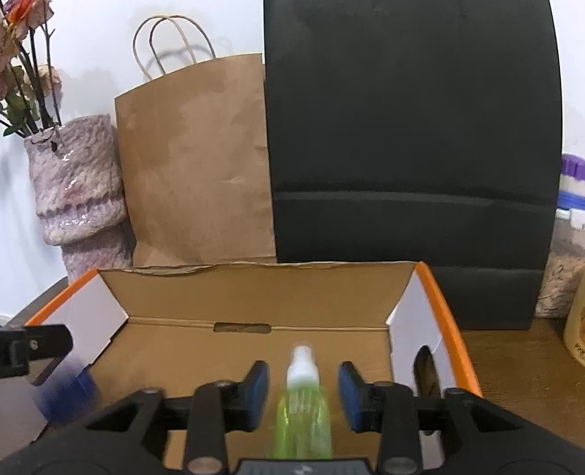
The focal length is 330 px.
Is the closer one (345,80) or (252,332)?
(345,80)

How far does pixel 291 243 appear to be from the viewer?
29.4 cm

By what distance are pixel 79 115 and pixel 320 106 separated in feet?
1.312

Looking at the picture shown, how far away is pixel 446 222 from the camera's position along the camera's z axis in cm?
25.7

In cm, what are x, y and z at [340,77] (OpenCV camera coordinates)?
(3.6, -13.0, 24.2)

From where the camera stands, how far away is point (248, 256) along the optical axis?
348 millimetres

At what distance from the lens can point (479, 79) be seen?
212 millimetres

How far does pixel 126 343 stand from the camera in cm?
29.9

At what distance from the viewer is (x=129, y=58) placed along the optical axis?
1.226 ft

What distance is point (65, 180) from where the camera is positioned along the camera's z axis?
0.324m

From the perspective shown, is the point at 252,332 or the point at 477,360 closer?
the point at 477,360

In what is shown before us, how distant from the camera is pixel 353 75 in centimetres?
23.9

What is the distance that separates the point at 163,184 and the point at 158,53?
189 mm

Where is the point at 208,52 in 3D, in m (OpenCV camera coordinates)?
(-0.104, -0.233, 0.356)

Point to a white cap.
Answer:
(303, 370)

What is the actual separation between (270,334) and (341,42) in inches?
10.44

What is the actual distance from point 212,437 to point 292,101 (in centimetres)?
25.0

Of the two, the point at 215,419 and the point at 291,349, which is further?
the point at 291,349
